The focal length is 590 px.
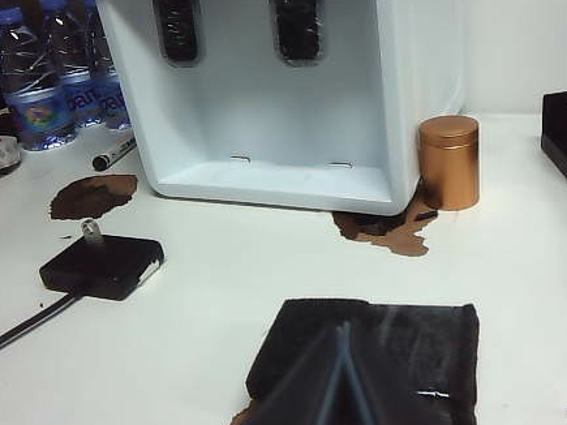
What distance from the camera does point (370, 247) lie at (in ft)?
1.427

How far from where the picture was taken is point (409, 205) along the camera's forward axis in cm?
47.8

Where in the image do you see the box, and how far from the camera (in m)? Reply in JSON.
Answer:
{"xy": [103, 265], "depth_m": 0.439}

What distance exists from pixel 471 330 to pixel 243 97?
301 mm

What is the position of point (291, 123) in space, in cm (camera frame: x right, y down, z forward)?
(0.7, -7.6, 50.5)

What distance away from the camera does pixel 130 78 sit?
1.665ft

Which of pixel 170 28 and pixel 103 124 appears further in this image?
pixel 103 124

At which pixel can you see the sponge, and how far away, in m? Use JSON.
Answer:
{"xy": [422, 340], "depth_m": 0.286}

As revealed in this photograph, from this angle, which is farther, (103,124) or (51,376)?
(103,124)

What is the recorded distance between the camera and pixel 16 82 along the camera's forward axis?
0.707 metres

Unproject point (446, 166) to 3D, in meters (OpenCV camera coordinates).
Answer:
(0.126, -0.036, 0.448)

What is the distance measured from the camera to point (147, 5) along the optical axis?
0.491 m

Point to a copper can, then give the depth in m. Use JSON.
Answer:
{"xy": [447, 163], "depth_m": 0.447}

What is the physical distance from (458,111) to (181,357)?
0.399m

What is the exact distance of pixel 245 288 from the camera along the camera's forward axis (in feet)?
1.363

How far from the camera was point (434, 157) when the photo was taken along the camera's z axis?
0.448m

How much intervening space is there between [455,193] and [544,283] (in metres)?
0.110

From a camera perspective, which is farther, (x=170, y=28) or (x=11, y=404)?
(x=170, y=28)

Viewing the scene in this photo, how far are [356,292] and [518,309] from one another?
3.98 inches

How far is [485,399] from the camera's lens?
11.85 inches
